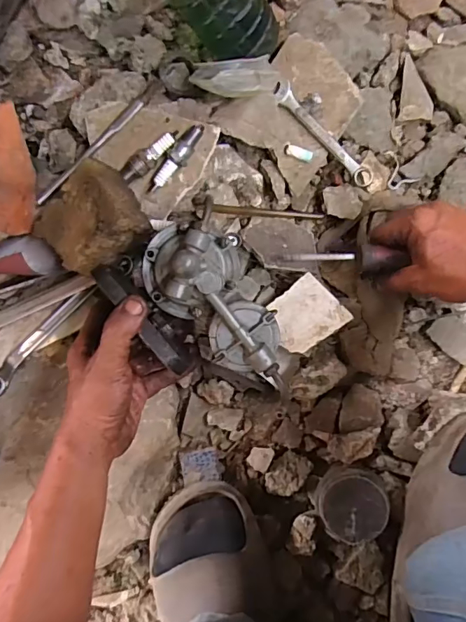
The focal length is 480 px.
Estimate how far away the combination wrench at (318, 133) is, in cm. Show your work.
Opposite edges: (276, 85), (369, 186)
Actual size parallel to the image plane ≈ 13.9 cm
Size in pixels = sqrt((369 - 276)^2 + (186 - 85)^2) = 137 px
Distance = focal length * actual size / size in pixels = 480 * 13.9 / 137 = 48.7 cm
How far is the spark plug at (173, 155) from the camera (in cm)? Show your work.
Opposite edges: (196, 124), (154, 191)
Actual size parallel to the image plane ≈ 7.4 cm
Size in pixels = sqrt((196 - 154)^2 + (191 - 124)^2) = 79 px
Distance = focal length * actual size / size in pixels = 480 * 7.4 / 79 = 45.0 cm
